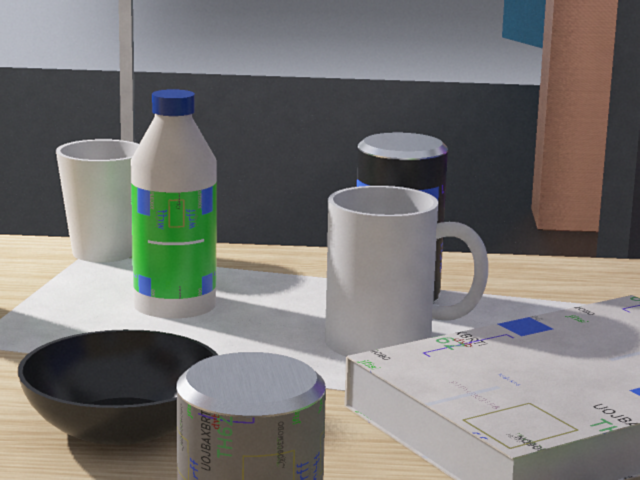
**If I'm looking through this camera, how far away is the book seen at x=514, y=396? Roughly is fine.**
85 cm

**If I'm looking through this camera, how far away is the cup seen at x=98, y=198? Roughly is fine.**
114 cm

**If I'm looking through this camera, how far away is the bowl seen at x=110, y=381? Roughly is fine.**
91 cm

**If I'm looking through this camera, how far away is the point at x=139, y=312? Roughly is fine.**
106 cm

**If I'm looking through this camera, how far away is the bottle seen at x=173, y=213? Roughly is fine.**
103 cm

